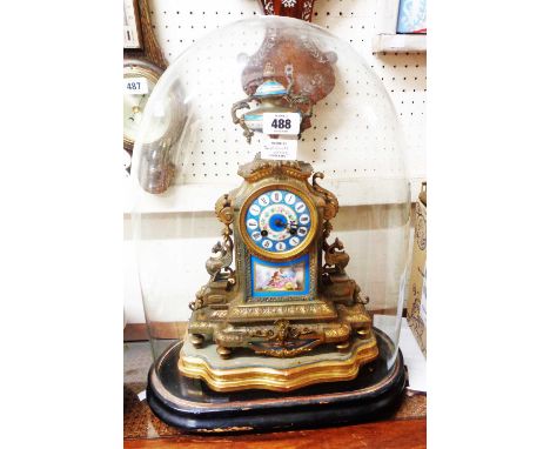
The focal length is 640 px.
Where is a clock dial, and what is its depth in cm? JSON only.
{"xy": [279, 222], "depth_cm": 79.4}
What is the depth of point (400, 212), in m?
0.917
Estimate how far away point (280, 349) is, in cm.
81.6
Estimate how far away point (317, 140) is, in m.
0.934
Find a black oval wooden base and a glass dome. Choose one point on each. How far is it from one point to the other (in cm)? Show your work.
Black oval wooden base: at (274, 406), depth ≈ 79.1 cm
Glass dome: at (220, 147), depth ≈ 89.6 cm
Offset in the image plane ≈ 34.0 cm
Depth offset = 89.6 − 79.1 = 10.5 cm
Distance = √(offset in the image plane² + depth offset²) = √(34.0² + 10.5²) = 35.6 cm
